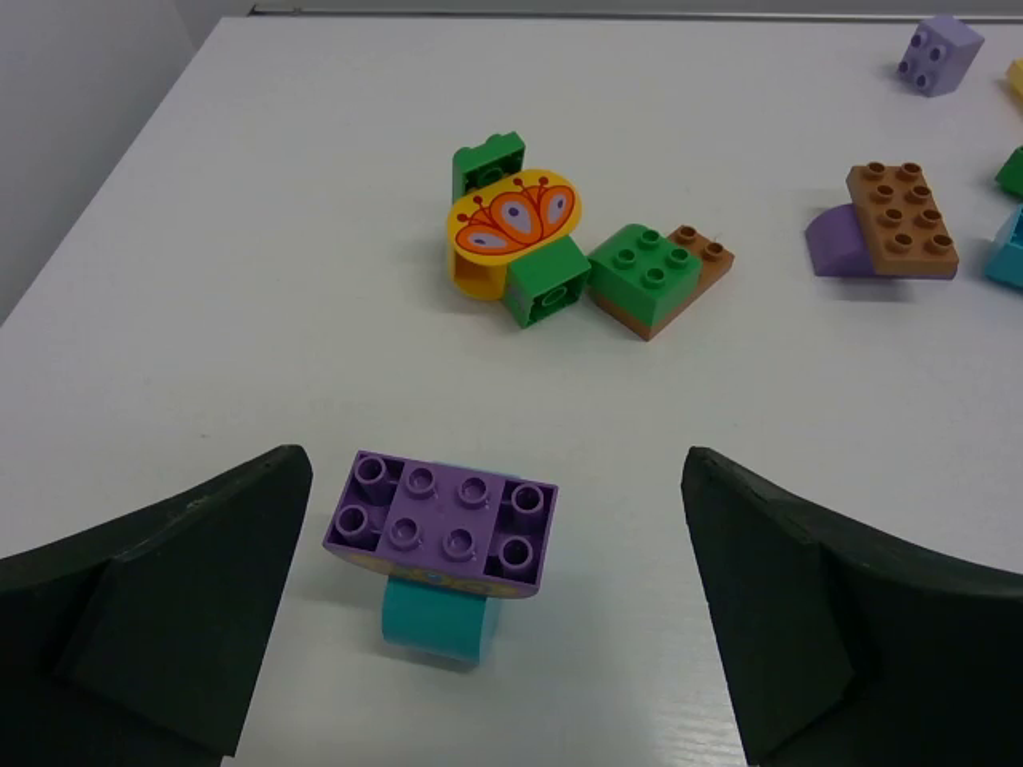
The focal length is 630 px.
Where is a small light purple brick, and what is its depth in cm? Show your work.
Position in the image: (940, 51)
Endpoints: (910, 41), (966, 72)
Span in the image = √((966 − 910)² + (72 − 41)²) = 64 px
Actual span ≈ 3.7 cm
Depth = focal length × actual span ÷ span in the image = 630 × 3.7 ÷ 64 = 36.4 cm
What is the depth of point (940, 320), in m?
0.279
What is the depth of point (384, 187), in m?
0.350
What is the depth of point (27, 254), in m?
0.390
